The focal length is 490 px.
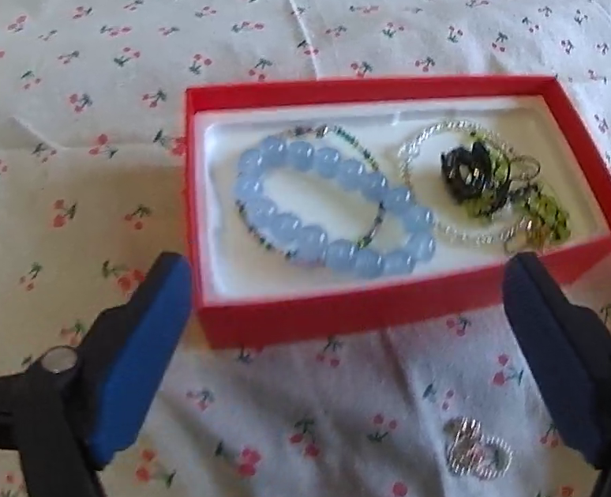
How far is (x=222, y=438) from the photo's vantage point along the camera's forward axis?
0.178 m

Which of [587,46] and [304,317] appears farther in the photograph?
[587,46]

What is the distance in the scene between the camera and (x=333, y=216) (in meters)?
0.187

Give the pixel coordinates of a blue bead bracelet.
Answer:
(303, 246)

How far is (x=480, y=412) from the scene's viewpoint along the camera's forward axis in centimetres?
19.2

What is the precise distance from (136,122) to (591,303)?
0.811ft

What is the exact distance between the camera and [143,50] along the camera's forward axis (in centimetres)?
23.6

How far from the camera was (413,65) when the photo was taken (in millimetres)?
264

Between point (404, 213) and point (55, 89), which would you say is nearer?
point (404, 213)

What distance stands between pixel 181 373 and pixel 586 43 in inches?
13.12

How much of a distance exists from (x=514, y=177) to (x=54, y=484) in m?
0.199

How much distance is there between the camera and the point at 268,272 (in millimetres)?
173

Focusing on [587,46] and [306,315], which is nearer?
[306,315]

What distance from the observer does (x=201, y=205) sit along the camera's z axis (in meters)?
0.176

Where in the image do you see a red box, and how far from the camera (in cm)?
(406, 309), 18.5 cm

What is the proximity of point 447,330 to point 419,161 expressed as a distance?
76 mm

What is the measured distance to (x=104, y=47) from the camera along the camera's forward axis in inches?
9.19

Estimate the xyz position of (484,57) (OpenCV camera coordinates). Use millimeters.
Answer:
(112, -116, 270)

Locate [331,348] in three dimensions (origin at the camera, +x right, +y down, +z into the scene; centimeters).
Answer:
(1.0, 4.2, 20.2)
